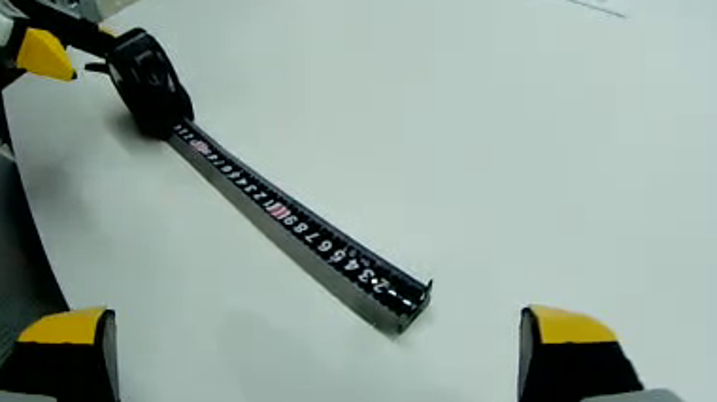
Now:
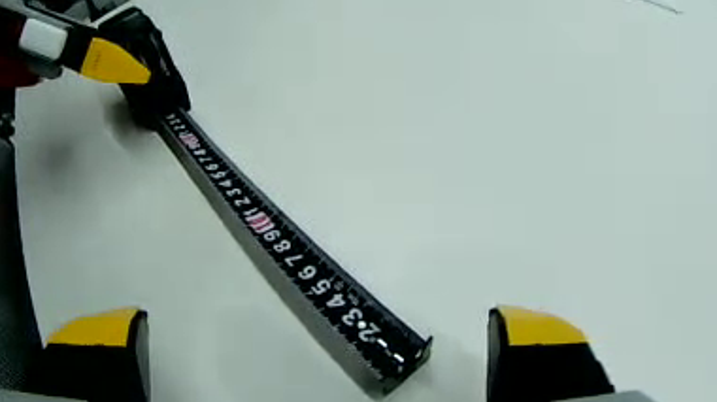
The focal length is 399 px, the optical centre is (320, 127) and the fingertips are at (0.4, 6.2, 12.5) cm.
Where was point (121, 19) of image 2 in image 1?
[130, 40]
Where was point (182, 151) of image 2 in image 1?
[195, 158]
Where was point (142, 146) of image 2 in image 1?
[152, 154]
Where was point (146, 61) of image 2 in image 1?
[156, 76]
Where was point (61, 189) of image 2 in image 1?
[76, 199]
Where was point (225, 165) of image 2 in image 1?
[238, 166]
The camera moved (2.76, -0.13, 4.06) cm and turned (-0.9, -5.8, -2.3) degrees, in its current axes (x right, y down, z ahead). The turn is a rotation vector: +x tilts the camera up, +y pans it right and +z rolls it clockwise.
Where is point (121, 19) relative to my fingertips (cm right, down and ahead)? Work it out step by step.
In image 1: (130, 40)
Lens distortion: noticeable, but triangulation still works here
Without the rotation = (130, 40) rotated by (0.9, 5.8, 2.3) degrees = (180, 31)
Disparity in x = 180 - 121 = 59 px
Pixels from centre = 180 - 320 = -140 px
Depth = (focal length × move right - pixels from centre × move ahead) / disparity = (399 × 2.76 - (-140) × 4.06) / 59 = (1101.24 - (-568.4)) / 59 = 1669.64 / 59 = 28.3 cm
Right of the camera ≈ -15.9 cm
Down from the camera ≈ -8.6 cm
Offset = (right, down, depth) - fingertips = (-15.9, -8.6, 28.3) - (0.4, 6.2, 12.5) = (-16.3, -14.8, 15.8) cm
Would closing now pinch that exact spot? no
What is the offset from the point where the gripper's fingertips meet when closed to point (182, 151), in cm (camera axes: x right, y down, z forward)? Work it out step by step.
In image 1: (195, 158)
Lens distortion: small
Without the rotation = (195, 158) rotated by (0.9, 5.8, 2.3) degrees = (237, 147)
Disparity in x = 237 - 182 = 55 px
Pixels from centre = 237 - 320 = -83 px
Depth = (focal length × move right - pixels from centre × move ahead) / disparity = (399 × 2.76 - (-83) × 4.06) / 55 = (1101.24 - (-336.98)) / 55 = 1438.22 / 55 = 26.1 cm
Right of the camera ≈ -9.5 cm
Down from the camera ≈ 1.7 cm
Offset = (right, down, depth) - fingertips = (-9.5, 1.7, 26.1) - (0.4, 6.2, 12.5) = (-9.9, -4.5, 13.6) cm
Would closing now pinch that exact spot? no
